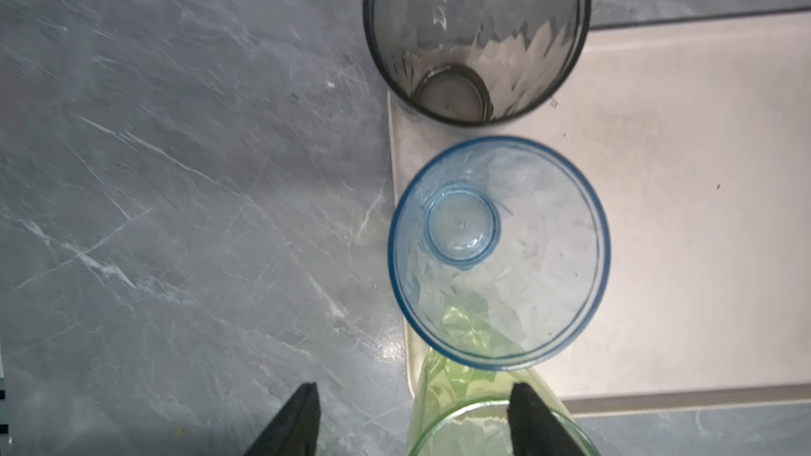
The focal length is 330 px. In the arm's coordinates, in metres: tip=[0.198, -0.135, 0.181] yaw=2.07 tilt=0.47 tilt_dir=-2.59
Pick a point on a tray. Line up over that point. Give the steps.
Tray: pixel (732, 130)
Going straight down, the gripper lands at: (419, 282)
Gap right in the image ≈ 0.241 m
Gap up in the image ≈ 0.111 m
Image right, in the arm's axes = (cos(yaw), sin(yaw)) = (cos(2.07), sin(2.07)) = (-0.479, 0.878)
Image up, in the arm's axes = (-sin(yaw), cos(yaw)) = (-0.878, -0.479)
Move = gap right × image right + gap up × image up = 0.241 × (-0.479, 0.878) + 0.111 × (-0.878, -0.479) = (-0.213, 0.158) m
Target = tip + move = (0.198, -0.135) + (-0.213, 0.158) = (-0.015, 0.023) m
Length of the move = √((-0.213)² + 0.158²) = 0.265 m
Lined up before the move (within 0.02 m)? 0.265 ≥ 0.02, so no
